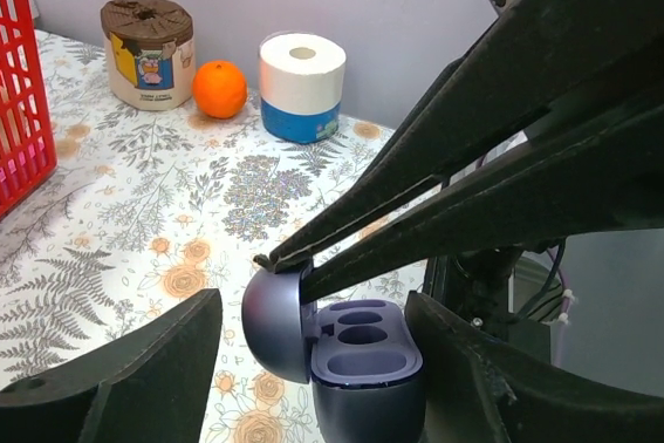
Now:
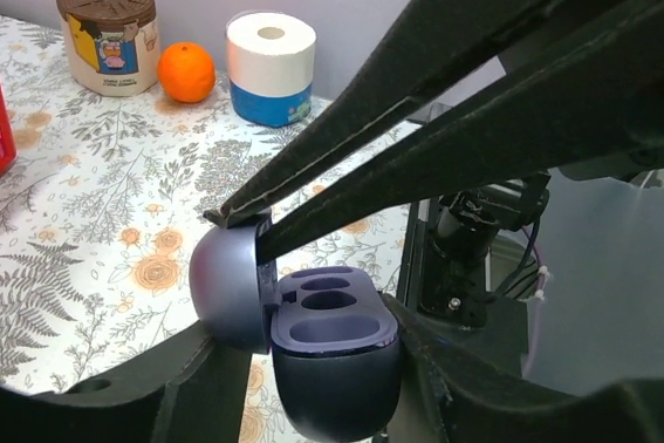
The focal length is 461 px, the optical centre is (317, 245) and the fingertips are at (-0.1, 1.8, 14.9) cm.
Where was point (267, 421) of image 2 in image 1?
[287, 432]
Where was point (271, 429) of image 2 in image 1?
[290, 440]
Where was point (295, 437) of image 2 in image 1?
out of view
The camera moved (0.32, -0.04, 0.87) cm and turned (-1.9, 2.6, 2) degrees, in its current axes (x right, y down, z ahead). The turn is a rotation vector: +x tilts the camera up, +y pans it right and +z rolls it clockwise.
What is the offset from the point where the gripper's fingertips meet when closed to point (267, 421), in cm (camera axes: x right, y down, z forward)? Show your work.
Match in image 1: (287, 432)
Lens distortion: small
Corrected for the turn = (287, 432) rotated by (1.9, -2.6, -2) degrees = (273, 416)
Disparity in x = 273 - 267 = 6 px, too small to triangulate
Depth ~ 37.3 cm
Right of the camera = (x - centre x) * depth / focal length = (267 - 317) * 37.3 / 461 = -4.0 cm
Down from the camera = (y - centre y) * depth / focal length = (421 - 245) * 37.3 / 461 = 14.2 cm
From the fingertips = (right, down, depth) - fingertips = (-4.0, 14.2, 37.3) - (-0.1, 1.8, 14.9) = (-3.9, 12.4, 22.4) cm
Would closing now pinch that exact spot? no
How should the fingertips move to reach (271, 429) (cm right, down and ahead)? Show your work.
Match in image 1: (290, 440)
Lens distortion: small
Corrected for the turn = (290, 440) rotated by (1.9, -2.6, -2) degrees = (276, 424)
Disparity in x = 276 - 271 = 5 px, too small to triangulate
Depth ~ 36.9 cm
Right of the camera = (x - centre x) * depth / focal length = (271 - 317) * 36.9 / 461 = -3.7 cm
Down from the camera = (y - centre y) * depth / focal length = (429 - 245) * 36.9 / 461 = 14.7 cm
From the fingertips = (right, down, depth) - fingertips = (-3.7, 14.7, 36.9) - (-0.1, 1.8, 14.9) = (-3.6, 12.9, 22.0) cm
Would closing now pinch that exact spot? no
